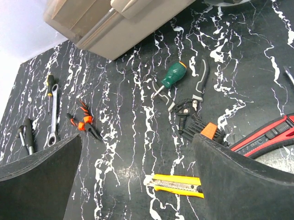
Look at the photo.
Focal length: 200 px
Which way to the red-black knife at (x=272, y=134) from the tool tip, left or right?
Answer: Right, I think.
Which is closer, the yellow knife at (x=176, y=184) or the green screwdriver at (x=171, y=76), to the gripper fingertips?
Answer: The yellow knife is nearest.
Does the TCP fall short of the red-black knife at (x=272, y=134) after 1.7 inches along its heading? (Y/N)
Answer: Y
